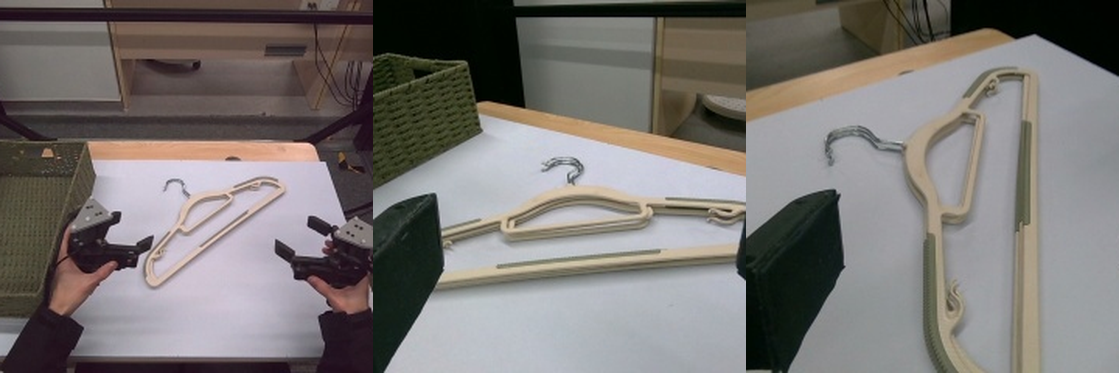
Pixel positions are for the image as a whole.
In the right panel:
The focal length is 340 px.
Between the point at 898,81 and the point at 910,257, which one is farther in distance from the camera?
the point at 898,81

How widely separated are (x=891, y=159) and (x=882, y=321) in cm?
16.2

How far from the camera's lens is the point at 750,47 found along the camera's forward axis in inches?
69.20

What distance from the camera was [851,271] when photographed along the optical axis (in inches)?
9.95

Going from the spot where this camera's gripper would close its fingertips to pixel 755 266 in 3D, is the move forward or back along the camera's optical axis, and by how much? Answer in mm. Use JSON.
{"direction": "back", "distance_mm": 50}

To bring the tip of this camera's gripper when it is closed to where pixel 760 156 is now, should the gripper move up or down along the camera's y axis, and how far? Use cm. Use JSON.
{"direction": "up", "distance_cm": 3.7}

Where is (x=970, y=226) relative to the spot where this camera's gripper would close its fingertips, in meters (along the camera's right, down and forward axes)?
(0.018, 0.026, 0.175)

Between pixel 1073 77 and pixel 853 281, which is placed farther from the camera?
pixel 1073 77

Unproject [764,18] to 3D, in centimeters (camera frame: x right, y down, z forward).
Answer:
(-62.0, -62.2, 126.6)

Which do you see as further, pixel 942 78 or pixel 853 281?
pixel 942 78

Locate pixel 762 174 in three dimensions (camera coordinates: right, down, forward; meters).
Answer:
(-0.155, -0.011, 0.316)

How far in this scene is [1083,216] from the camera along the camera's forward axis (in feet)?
0.985

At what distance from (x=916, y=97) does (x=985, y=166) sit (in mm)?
143

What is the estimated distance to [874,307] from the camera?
0.234 m

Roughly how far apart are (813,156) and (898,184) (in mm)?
92

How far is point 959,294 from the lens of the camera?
0.794ft

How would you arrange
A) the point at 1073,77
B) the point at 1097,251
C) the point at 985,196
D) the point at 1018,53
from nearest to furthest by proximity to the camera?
the point at 1097,251 → the point at 985,196 → the point at 1073,77 → the point at 1018,53

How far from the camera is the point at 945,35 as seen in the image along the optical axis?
1.860 metres

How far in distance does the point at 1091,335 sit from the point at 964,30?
55.08 inches

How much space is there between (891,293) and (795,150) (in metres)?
0.185

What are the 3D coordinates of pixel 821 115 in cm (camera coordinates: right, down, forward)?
(-12.4, -7.9, 38.4)

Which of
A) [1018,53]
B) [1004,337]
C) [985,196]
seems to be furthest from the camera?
[1018,53]

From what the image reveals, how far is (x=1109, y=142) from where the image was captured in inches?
14.94

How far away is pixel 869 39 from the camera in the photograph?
1.823 metres

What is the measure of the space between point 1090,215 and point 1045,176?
0.058 m

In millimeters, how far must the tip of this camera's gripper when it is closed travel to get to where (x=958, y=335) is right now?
145

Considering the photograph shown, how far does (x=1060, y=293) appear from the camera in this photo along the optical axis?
0.247 meters
